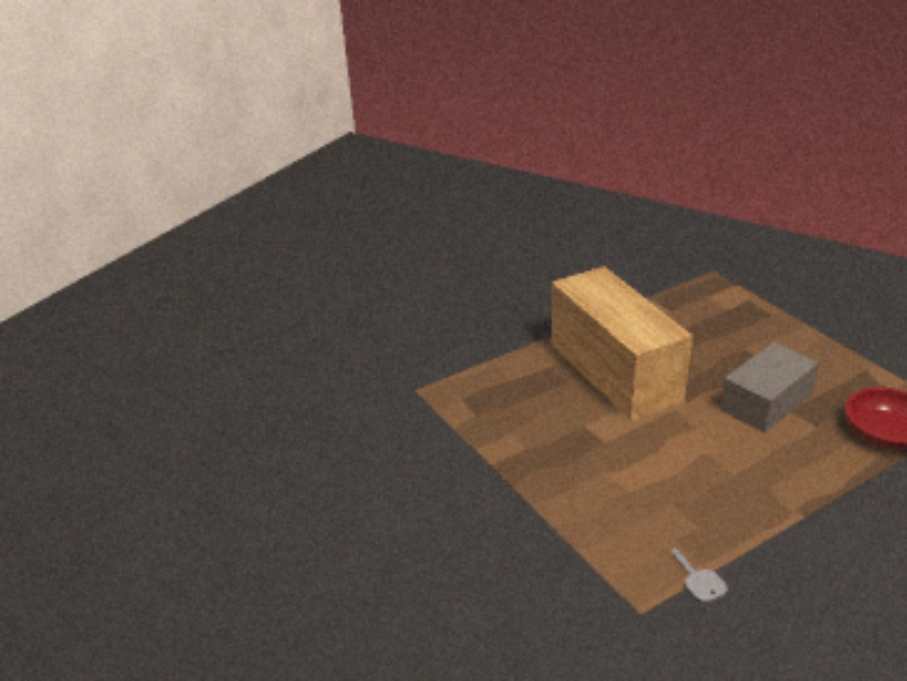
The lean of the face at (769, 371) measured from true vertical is 90°.
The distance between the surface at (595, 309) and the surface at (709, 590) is 29 cm.
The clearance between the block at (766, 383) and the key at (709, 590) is 17 cm.
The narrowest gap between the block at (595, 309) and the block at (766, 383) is 3 cm.
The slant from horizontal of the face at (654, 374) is 90°.
